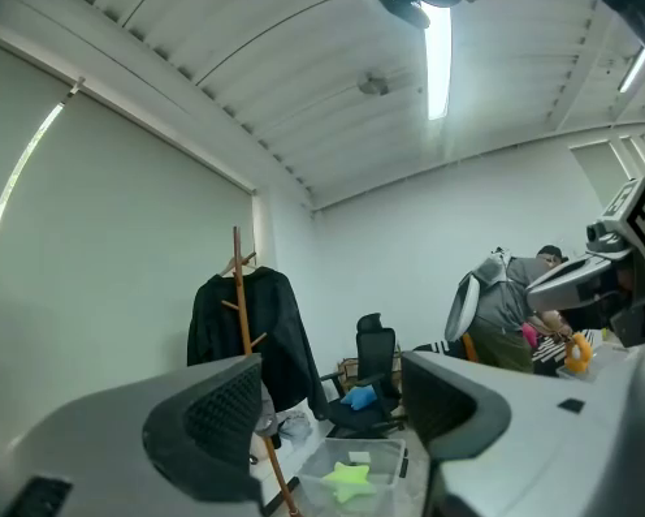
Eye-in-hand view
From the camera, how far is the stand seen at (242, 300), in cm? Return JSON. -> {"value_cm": 89.9}
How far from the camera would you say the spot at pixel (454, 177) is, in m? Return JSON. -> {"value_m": 2.189}
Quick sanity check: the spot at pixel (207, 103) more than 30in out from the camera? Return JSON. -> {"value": true}
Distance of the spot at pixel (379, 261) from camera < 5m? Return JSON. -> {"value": true}
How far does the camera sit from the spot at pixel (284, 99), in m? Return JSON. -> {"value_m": 1.429}
